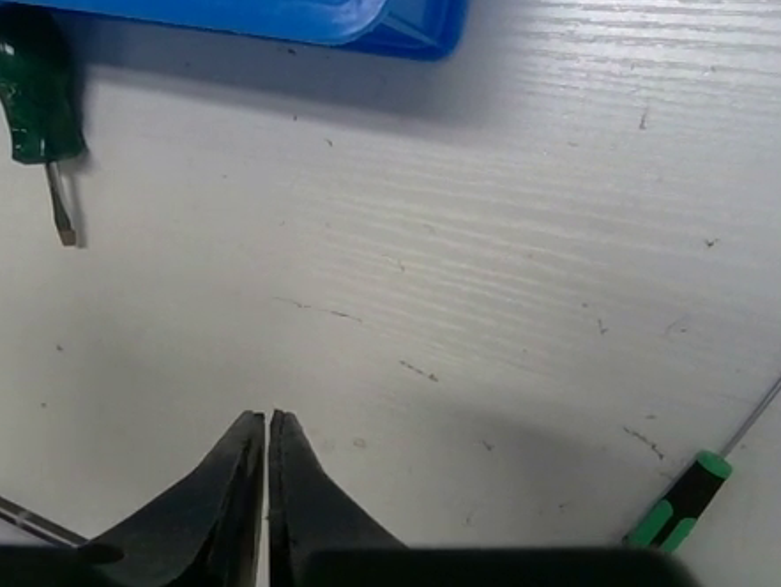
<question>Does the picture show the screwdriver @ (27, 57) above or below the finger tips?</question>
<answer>above</answer>
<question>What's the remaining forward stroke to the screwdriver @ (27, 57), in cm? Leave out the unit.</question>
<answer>17.4</answer>
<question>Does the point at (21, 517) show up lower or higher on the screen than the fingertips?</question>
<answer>lower</answer>
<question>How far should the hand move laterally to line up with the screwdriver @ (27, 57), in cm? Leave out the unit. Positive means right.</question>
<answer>-10.0</answer>
